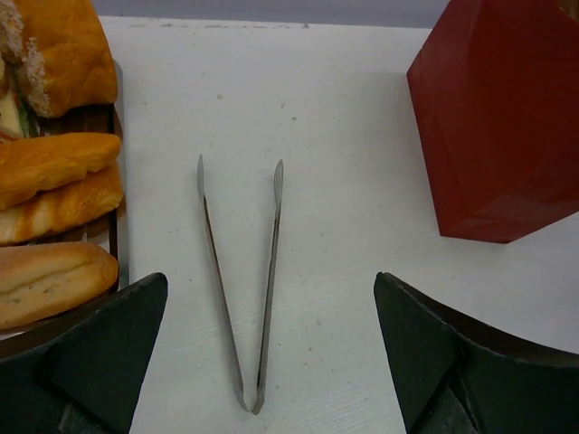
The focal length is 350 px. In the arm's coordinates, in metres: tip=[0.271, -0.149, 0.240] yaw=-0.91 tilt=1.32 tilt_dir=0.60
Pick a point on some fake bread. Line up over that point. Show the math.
Fake bread: at (55, 212)
Going straight down, the gripper lands at: (230, 348)
Error right in the picture ~ -0.171 m
Error up in the picture ~ 0.108 m
Picture right, in the arm's axes = (cos(yaw), sin(yaw)) = (cos(-0.91), sin(-0.91)) = (0.614, -0.790)
Picture up, in the arm's axes = (-sin(yaw), cos(yaw)) = (0.790, 0.614)
Move = error right * picture right + error up * picture up = -0.171 * (0.614, -0.790) + 0.108 * (0.790, 0.614) = (-0.020, 0.201) m
New position = tip + move = (0.271, -0.149) + (-0.020, 0.201) = (0.251, 0.052) m
Distance to move = sqrt((-0.020)**2 + 0.201**2) = 0.202 m
Lined up to begin with (within 0.02 m)? 0.202 >= 0.02, so no
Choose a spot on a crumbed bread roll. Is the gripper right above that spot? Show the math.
Crumbed bread roll: at (41, 163)
Going straight down, the gripper lands at: (230, 348)
Error right in the picture ~ -0.175 m
Error up in the picture ~ 0.131 m
Picture right, in the arm's axes = (cos(yaw), sin(yaw)) = (cos(-0.91), sin(-0.91)) = (0.614, -0.790)
Picture up, in the arm's axes = (-sin(yaw), cos(yaw)) = (0.790, 0.614)
Move = error right * picture right + error up * picture up = -0.175 * (0.614, -0.790) + 0.131 * (0.790, 0.614) = (-0.004, 0.219) m
New position = tip + move = (0.271, -0.149) + (-0.004, 0.219) = (0.267, 0.070) m
Distance to move = sqrt((-0.004)**2 + 0.219**2) = 0.219 m
Lined up (within 0.02 m)? 0.219 >= 0.02, so no
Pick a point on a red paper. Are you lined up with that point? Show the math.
Red paper: at (493, 74)
Going straight down, the gripper lands at: (230, 348)
Error right in the picture ~ 0.263 m
Error up in the picture ~ 0.282 m
Picture right, in the arm's axes = (cos(yaw), sin(yaw)) = (cos(-0.91), sin(-0.91)) = (0.614, -0.790)
Picture up, in the arm's axes = (-sin(yaw), cos(yaw)) = (0.790, 0.614)
Move = error right * picture right + error up * picture up = 0.263 * (0.614, -0.790) + 0.282 * (0.790, 0.614) = (0.384, -0.035) m
New position = tip + move = (0.271, -0.149) + (0.384, -0.035) = (0.655, -0.184) m
Distance to move = sqrt(0.384**2 + (-0.035)**2) = 0.386 m
Lined up (within 0.02 m)? 0.386 >= 0.02, so no
